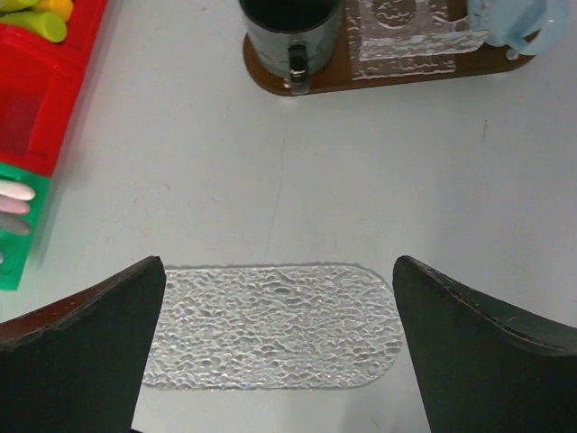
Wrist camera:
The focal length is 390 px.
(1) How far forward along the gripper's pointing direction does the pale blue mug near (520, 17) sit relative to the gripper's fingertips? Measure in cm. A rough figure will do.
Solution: 25 centimeters
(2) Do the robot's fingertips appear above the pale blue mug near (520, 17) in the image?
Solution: no
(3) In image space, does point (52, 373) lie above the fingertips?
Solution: no
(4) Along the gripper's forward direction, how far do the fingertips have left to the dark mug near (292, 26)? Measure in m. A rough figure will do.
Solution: 0.24 meters
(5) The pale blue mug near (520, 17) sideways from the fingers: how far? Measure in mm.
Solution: 201 millimeters to the right
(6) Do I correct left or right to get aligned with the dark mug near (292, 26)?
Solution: right
